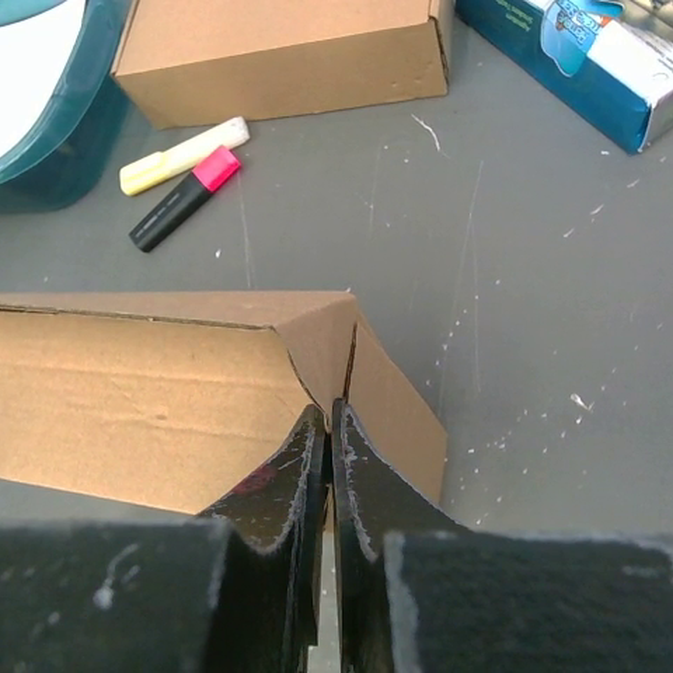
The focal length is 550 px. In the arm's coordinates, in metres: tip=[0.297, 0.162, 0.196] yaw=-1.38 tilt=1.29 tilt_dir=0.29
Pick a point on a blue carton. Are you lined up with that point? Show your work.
Blue carton: at (627, 70)
Spot straight below the gripper: (331, 415)
Error right in the picture ≈ 0.133 m
Error up in the picture ≈ 0.230 m
Picture right, in the arm's axes = (cos(yaw), sin(yaw)) = (cos(-1.38), sin(-1.38)) = (0.190, -0.982)
Picture up, in the arm's axes = (-sin(yaw), cos(yaw)) = (0.982, 0.190)
Move = error right · picture right + error up · picture up = 0.133 · (0.190, -0.982) + 0.230 · (0.982, 0.190) = (0.251, -0.087) m
Target = tip + move = (0.297, 0.162) + (0.251, -0.087) = (0.548, 0.075) m
Distance to move = √(0.251² + (-0.087)²) = 0.266 m
Lined up (within 0.02 m)? 0.266 ≥ 0.02, so no
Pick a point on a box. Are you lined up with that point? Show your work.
Box: at (206, 62)
Spot straight below the gripper: (331, 415)
Error right in the picture ≈ -0.142 m
Error up in the picture ≈ 0.310 m
Picture right, in the arm's axes = (cos(yaw), sin(yaw)) = (cos(-1.38), sin(-1.38)) = (0.190, -0.982)
Picture up, in the arm's axes = (-sin(yaw), cos(yaw)) = (0.982, 0.190)
Move = error right · picture right + error up · picture up = -0.142 · (0.190, -0.982) + 0.310 · (0.982, 0.190) = (0.277, 0.198) m
Target = tip + move = (0.297, 0.162) + (0.277, 0.198) = (0.574, 0.360) m
Distance to move = √(0.277² + 0.198²) = 0.340 m
Lined up (within 0.02 m)? 0.340 ≥ 0.02, so no
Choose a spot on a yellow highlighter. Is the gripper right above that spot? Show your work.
Yellow highlighter: at (159, 167)
Spot straight below the gripper: (331, 415)
Error right in the picture ≈ -0.210 m
Error up in the picture ≈ 0.267 m
Picture right, in the arm's axes = (cos(yaw), sin(yaw)) = (cos(-1.38), sin(-1.38)) = (0.190, -0.982)
Picture up, in the arm's axes = (-sin(yaw), cos(yaw)) = (0.982, 0.190)
Move = error right · picture right + error up · picture up = -0.210 · (0.190, -0.982) + 0.267 · (0.982, 0.190) = (0.222, 0.257) m
Target = tip + move = (0.297, 0.162) + (0.222, 0.257) = (0.519, 0.419) m
Distance to move = √(0.222² + 0.257²) = 0.340 m
Lined up (within 0.02 m)? 0.340 ≥ 0.02, so no
